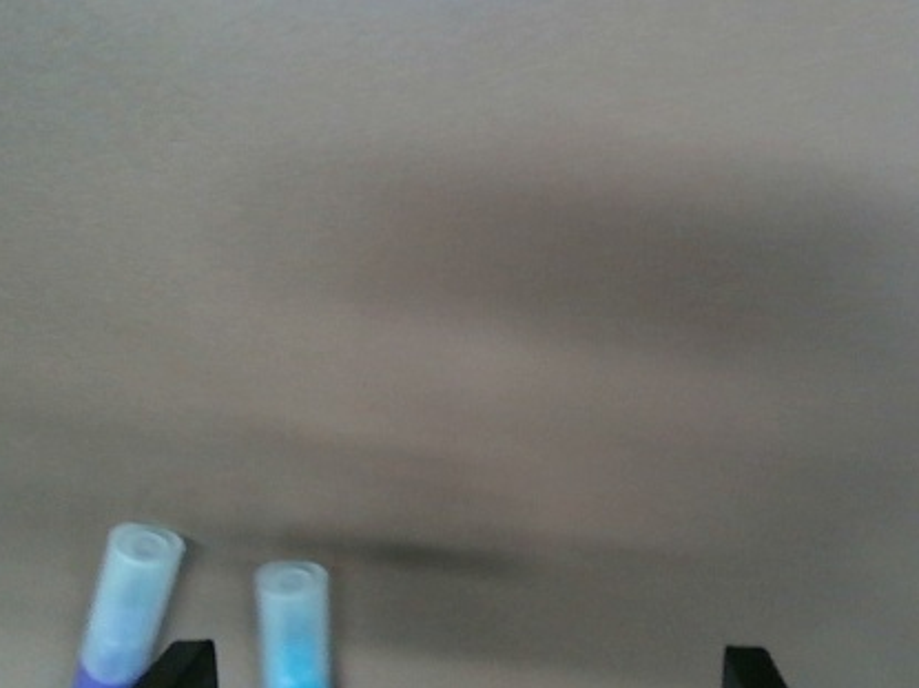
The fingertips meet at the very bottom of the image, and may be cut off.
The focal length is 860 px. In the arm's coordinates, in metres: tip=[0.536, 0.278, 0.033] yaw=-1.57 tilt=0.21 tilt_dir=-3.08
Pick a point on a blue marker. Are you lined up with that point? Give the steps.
Blue marker: pixel (293, 589)
Where the gripper would land: (487, 552)
Offset right in the picture ≈ -0.046 m
Offset up in the picture ≈ -0.006 m
Picture right, in the arm's axes = (cos(yaw), sin(yaw)) = (cos(-1.57), sin(-1.57)) = (0.001, -1.000)
Picture up, in the arm's axes = (-sin(yaw), cos(yaw)) = (1.000, 0.001)
Move = offset right * picture right + offset up * picture up = -0.046 * (0.001, -1.000) + (-0.006) * (1.000, 0.001) = (-0.006, 0.046) m
New position = tip + move = (0.536, 0.278) + (-0.006, 0.046) = (0.530, 0.324) m
Distance to move = sqrt((-0.006)^2 + 0.046^2) = 0.046 m
Lined up (within 0.02 m)? 0.046 >= 0.02, so no
